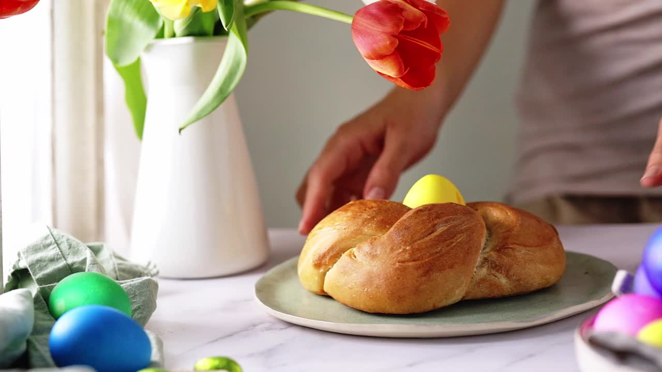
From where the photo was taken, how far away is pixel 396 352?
475mm

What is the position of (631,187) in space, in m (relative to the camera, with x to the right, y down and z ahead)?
(0.49, 0.00, 1.13)

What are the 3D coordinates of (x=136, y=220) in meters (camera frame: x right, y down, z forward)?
(-0.20, 0.04, 0.71)

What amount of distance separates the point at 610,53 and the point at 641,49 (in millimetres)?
51

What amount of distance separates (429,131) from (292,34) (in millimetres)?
698

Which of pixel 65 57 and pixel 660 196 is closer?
pixel 65 57

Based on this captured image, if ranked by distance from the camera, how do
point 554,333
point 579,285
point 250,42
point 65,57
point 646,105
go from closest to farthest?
1. point 554,333
2. point 579,285
3. point 65,57
4. point 646,105
5. point 250,42

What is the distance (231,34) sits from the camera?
2.06 ft

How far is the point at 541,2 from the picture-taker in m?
1.23

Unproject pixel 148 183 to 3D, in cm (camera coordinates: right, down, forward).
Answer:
(-18, 0, 69)

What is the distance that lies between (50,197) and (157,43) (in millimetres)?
285

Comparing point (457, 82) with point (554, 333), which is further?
point (457, 82)

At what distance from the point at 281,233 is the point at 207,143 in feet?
1.00

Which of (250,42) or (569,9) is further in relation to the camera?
(250,42)

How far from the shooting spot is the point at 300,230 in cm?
87

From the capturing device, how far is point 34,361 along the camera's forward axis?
15.6 inches

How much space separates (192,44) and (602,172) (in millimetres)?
768

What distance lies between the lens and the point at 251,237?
718mm

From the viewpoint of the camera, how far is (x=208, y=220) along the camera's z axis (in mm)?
680

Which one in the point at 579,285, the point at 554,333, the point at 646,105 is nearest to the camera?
the point at 554,333

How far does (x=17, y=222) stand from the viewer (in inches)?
30.3

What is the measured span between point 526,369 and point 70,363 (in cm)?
28

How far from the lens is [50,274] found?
1.76 feet
